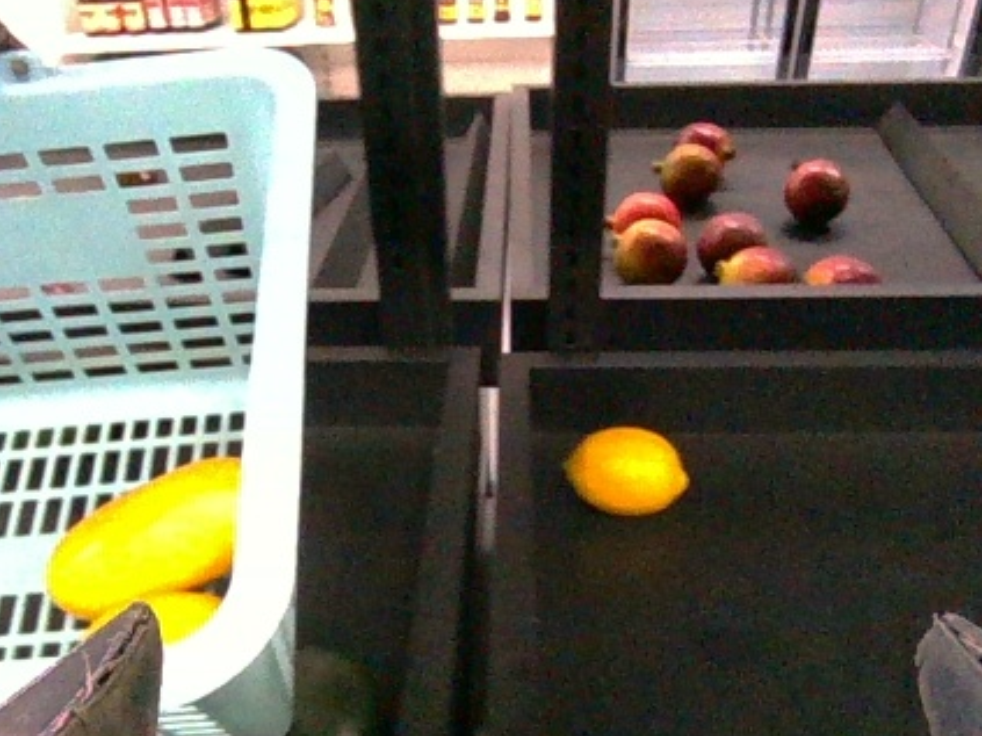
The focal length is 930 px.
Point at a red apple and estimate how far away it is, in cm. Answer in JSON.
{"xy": [818, 191], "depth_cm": 109.3}
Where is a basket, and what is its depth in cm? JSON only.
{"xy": [12, 275], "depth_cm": 46.9}
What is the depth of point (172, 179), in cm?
43.9
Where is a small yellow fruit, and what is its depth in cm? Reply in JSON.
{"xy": [168, 535], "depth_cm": 42.1}
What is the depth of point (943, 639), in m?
0.096
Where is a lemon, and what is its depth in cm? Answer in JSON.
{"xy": [627, 472], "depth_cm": 71.2}
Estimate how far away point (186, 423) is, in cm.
51.4
